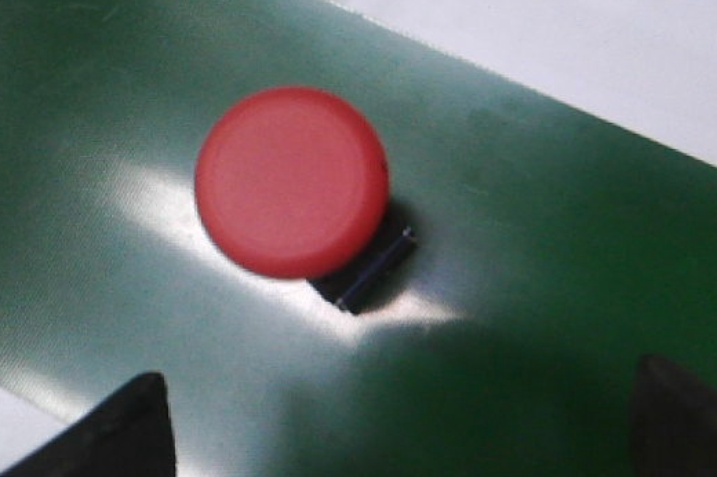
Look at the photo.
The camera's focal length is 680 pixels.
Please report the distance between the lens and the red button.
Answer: approx. 0.125 m
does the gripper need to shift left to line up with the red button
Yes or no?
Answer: yes
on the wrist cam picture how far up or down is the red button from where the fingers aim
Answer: 0.037 m up
